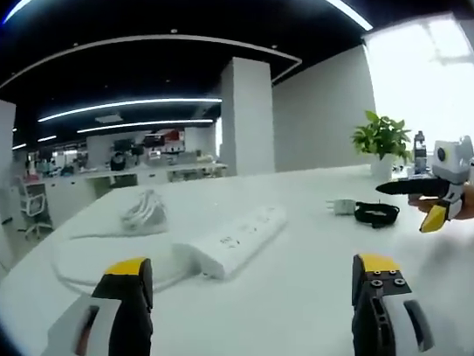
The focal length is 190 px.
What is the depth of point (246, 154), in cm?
303.8
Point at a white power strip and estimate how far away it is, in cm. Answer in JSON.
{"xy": [223, 251], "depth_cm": 19.6}
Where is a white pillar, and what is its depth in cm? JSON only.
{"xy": [245, 85], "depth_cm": 289.5}
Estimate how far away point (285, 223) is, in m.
0.333
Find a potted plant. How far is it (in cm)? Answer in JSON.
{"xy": [383, 137], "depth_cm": 75.1}
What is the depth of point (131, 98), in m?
3.772
